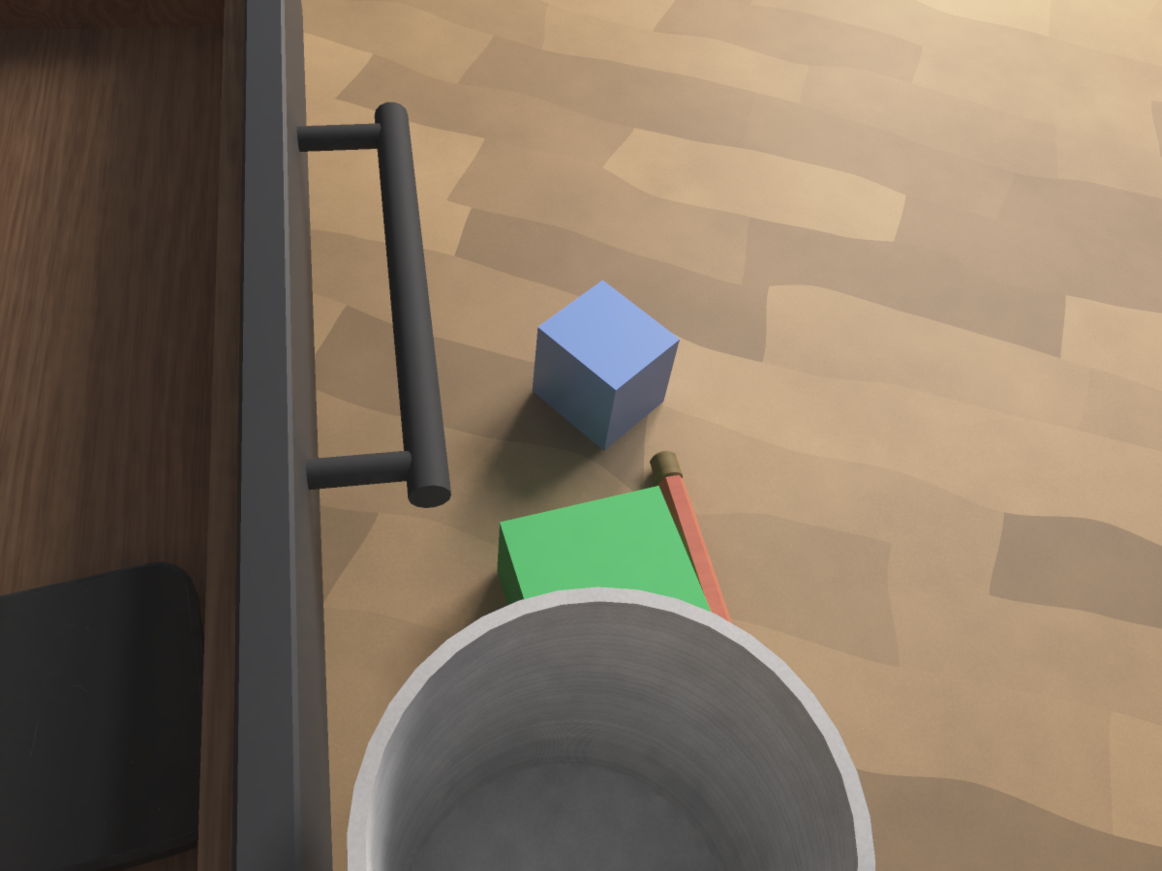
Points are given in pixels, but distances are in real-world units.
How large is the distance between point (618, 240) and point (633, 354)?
3.46 inches

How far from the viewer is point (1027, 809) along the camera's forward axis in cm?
29.5

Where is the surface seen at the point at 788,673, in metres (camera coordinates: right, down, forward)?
(0.039, 0.044, 0.201)

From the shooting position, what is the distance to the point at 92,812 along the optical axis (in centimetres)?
24.5

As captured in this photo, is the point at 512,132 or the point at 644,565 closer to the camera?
the point at 644,565

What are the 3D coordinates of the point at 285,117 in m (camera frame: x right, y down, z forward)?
(-0.083, -0.090, 0.304)

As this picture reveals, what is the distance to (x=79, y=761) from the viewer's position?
0.251 metres

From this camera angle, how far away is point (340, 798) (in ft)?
0.917

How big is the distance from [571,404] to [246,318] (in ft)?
0.385

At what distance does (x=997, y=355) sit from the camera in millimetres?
389

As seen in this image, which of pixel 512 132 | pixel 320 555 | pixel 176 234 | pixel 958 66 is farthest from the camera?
pixel 958 66

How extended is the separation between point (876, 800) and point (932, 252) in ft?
0.714

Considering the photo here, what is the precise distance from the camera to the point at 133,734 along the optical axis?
256 mm

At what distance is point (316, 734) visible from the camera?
23.9 cm

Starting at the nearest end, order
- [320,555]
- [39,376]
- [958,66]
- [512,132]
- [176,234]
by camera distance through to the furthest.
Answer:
[320,555] < [39,376] < [176,234] < [512,132] < [958,66]

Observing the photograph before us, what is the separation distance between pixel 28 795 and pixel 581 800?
0.431ft

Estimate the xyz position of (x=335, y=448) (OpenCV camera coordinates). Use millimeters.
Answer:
(-78, 4, 340)

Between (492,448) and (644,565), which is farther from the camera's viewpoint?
(492,448)

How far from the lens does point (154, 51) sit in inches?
16.15

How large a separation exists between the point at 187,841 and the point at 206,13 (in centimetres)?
31.3

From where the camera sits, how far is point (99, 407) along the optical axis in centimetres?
31.7

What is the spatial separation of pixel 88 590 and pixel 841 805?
19.3 cm

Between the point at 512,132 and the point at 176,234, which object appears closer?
the point at 176,234
